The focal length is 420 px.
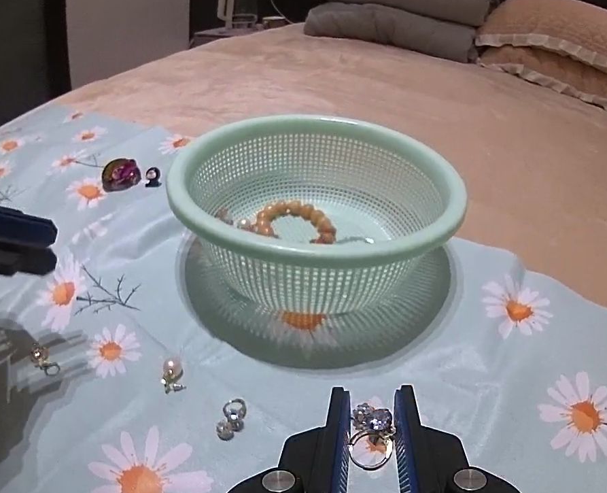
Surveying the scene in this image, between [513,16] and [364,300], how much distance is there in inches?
51.90

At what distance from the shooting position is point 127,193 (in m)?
0.41

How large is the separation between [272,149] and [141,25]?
208.3 cm

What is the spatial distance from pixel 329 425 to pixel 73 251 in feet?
0.96

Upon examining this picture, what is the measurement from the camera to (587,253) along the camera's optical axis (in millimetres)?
343

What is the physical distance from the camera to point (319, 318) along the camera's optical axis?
0.28 meters

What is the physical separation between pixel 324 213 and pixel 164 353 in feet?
0.63

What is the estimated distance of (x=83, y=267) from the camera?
303 millimetres

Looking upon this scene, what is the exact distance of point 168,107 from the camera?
625 mm

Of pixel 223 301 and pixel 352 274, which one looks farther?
pixel 223 301

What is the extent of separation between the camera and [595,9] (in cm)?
99.0

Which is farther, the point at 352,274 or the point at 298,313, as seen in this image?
the point at 298,313

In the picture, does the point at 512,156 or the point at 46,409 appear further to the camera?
the point at 512,156

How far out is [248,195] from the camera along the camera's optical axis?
0.37 meters

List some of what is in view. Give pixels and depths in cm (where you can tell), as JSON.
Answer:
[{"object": "basket", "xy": [449, 198], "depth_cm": 27.0}, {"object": "jewelled ring", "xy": [371, 440]}]

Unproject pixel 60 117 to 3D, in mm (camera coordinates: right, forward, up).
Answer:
(-438, 634, 238)

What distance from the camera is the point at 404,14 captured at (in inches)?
47.89

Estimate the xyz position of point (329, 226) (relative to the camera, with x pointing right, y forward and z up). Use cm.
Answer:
(2.1, 34.5, 1.7)
